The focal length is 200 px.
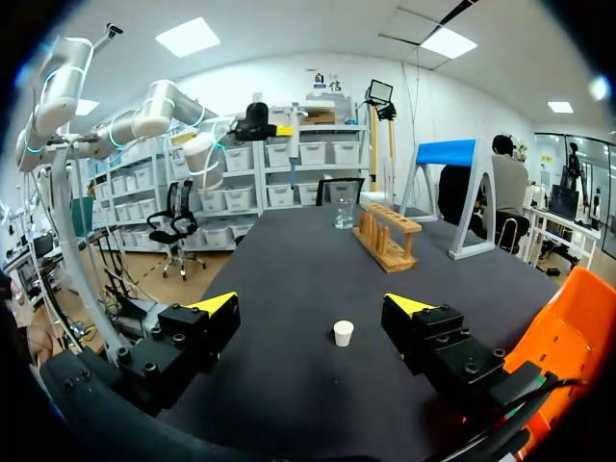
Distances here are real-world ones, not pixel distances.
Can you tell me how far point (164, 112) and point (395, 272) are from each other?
76.2 cm

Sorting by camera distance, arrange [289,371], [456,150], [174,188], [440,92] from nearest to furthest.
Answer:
[289,371]
[456,150]
[174,188]
[440,92]

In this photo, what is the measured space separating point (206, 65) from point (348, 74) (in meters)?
2.02

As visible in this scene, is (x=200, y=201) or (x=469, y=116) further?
(x=469, y=116)

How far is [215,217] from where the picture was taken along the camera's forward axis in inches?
95.29

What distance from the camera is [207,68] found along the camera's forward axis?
6.513ft

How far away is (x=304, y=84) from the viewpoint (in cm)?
220.1

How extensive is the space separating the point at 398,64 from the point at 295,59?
1.53 m

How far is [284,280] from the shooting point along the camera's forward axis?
34.8 cm

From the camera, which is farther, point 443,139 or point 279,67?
point 443,139

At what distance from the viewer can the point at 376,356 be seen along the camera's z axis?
177 millimetres

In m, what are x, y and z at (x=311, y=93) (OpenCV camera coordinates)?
(-0.011, -1.710, 2.246)

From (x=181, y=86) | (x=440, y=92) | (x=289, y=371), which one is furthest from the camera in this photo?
(x=440, y=92)

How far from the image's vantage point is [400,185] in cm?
260.9

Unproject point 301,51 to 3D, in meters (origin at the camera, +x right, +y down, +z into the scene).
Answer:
(-0.141, -2.346, 1.992)

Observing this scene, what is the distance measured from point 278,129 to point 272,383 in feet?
1.63

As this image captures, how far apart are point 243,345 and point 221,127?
571 mm

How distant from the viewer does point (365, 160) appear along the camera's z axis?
223.6 centimetres

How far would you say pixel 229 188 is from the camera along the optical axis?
7.212ft

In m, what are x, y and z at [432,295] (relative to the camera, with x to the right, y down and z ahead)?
(0.188, 0.109, 0.264)

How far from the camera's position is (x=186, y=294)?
4.842 ft

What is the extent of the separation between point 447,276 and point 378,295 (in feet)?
0.48
